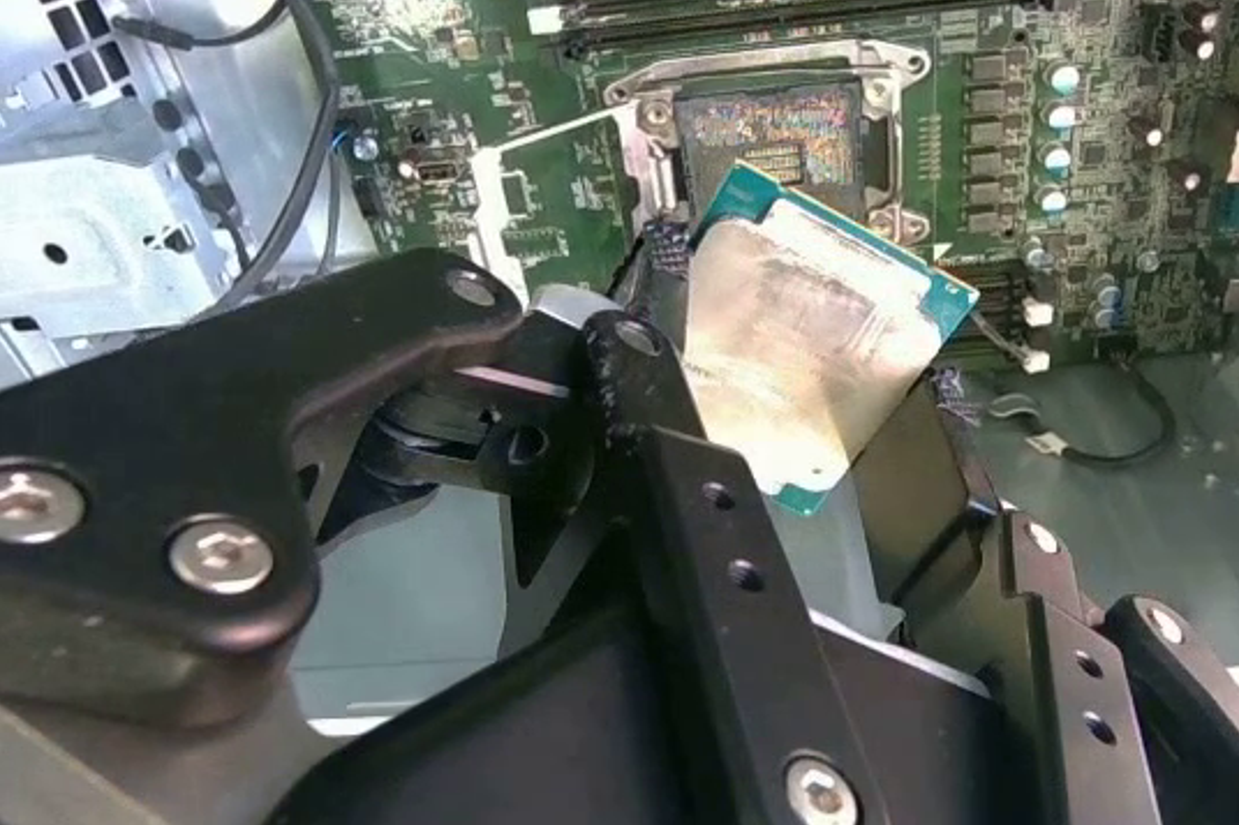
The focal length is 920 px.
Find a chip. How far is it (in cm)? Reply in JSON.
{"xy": [810, 340], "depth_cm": 14.2}
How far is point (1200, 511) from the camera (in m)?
0.28
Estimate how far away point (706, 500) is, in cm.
8.5
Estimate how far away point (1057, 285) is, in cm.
32.0
